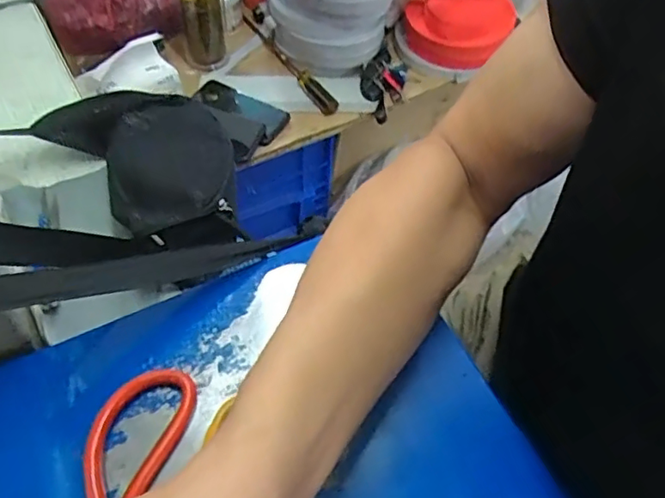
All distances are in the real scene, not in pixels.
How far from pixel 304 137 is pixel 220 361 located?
582 millimetres

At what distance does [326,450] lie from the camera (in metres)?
0.256

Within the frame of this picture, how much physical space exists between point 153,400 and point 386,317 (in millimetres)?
168

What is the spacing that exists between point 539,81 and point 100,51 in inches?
34.63

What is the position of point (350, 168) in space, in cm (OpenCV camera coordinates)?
(3.5, -15.8, 113.1)

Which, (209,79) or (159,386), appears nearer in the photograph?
(159,386)

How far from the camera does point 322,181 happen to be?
111.2cm

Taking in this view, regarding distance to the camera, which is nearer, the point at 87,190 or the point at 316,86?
the point at 87,190

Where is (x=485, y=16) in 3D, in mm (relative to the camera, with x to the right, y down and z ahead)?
(257, -392, 967)

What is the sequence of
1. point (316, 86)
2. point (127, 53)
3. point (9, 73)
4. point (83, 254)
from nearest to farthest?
point (83, 254) → point (9, 73) → point (127, 53) → point (316, 86)

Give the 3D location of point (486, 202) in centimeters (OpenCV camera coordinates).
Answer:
(9.3, -2.8, 35.0)

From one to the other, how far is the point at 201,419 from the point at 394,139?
0.879 meters

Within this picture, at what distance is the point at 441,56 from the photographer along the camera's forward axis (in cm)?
95.3

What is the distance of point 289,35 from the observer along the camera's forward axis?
3.181 ft

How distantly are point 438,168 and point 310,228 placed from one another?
0.479 feet

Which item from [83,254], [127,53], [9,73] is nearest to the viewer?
[83,254]

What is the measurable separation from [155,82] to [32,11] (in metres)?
0.242

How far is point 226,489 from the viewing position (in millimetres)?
212

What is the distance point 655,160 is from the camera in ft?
1.434

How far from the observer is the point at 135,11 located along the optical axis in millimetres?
995

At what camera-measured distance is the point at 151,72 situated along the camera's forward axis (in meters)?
0.872

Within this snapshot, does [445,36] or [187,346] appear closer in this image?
[187,346]

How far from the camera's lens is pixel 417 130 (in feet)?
3.839
